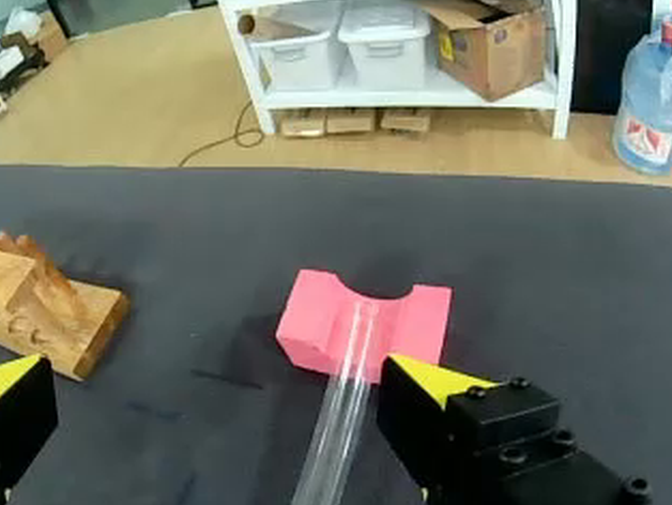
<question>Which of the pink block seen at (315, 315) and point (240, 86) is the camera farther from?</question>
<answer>That would be point (240, 86).</answer>
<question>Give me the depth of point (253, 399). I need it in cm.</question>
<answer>23.9 centimeters.</answer>
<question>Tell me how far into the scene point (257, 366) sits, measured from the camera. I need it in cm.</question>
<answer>I'd estimate 25.2 centimeters.</answer>
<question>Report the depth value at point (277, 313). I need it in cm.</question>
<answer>Looks like 27.5 centimeters.</answer>
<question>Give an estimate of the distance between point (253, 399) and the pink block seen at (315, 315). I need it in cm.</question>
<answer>About 6.2 centimeters apart.</answer>
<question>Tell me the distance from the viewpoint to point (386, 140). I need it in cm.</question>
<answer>161.1 centimeters, roughly.</answer>
